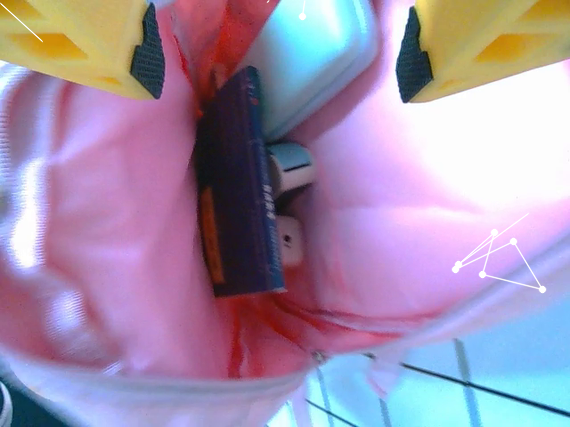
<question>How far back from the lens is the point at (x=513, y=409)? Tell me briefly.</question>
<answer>Somewhere near 10.1 inches.</answer>
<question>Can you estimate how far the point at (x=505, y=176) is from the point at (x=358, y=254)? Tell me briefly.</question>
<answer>Best guess: 5.6 inches.</answer>
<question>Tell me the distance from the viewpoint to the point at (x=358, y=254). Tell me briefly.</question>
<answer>Somewhere near 13.0 inches.</answer>
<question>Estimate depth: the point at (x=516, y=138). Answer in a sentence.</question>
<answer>The camera is 8.6 inches from the point at (x=516, y=138).</answer>
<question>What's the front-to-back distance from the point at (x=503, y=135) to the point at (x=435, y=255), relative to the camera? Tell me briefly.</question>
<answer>1.9 inches, approximately.</answer>
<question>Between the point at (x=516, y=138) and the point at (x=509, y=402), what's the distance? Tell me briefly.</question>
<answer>Around 7.5 inches, point to point.</answer>
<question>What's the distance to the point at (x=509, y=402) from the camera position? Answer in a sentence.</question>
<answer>I'd estimate 10.1 inches.</answer>
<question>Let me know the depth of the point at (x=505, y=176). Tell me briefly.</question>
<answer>Roughly 9.0 inches.</answer>
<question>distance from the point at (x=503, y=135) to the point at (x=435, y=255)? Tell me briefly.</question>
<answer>Close to 3.9 inches.</answer>
